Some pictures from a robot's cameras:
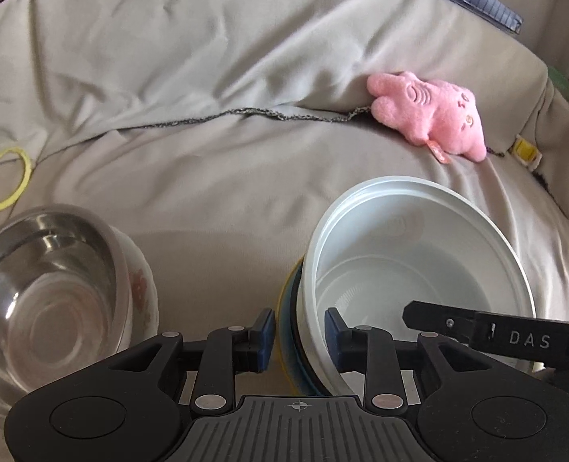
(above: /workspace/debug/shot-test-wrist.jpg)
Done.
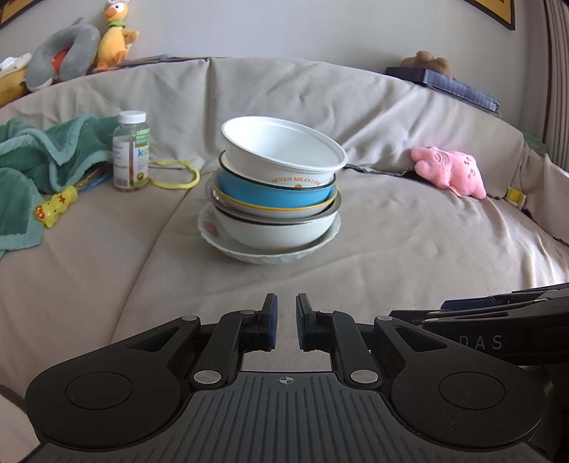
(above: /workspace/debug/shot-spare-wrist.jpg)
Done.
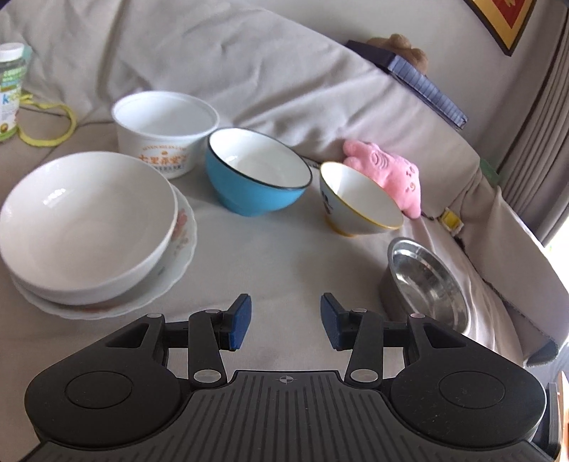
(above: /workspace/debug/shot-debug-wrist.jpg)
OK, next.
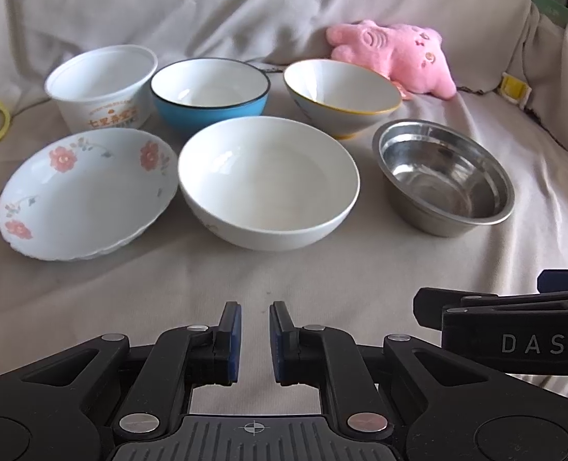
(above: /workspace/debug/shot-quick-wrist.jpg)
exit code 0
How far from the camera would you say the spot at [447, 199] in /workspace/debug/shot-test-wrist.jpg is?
Around 15.2 centimetres.

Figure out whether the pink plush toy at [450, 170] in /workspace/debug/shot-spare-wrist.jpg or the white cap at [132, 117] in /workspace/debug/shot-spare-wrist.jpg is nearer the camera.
The white cap.

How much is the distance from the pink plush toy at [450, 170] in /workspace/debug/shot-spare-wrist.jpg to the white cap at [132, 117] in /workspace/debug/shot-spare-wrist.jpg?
Around 76.9 centimetres.

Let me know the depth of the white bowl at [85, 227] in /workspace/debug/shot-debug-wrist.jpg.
Around 20.5 centimetres.

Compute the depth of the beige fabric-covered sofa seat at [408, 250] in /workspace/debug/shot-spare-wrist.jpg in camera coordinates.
Around 36.6 centimetres.

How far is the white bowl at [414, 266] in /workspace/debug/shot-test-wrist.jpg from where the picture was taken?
Around 17.3 centimetres.

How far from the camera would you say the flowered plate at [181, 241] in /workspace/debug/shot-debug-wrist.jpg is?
Around 22.2 centimetres.

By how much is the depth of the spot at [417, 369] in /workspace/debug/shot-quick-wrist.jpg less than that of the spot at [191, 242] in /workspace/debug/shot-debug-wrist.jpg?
14.1 centimetres.

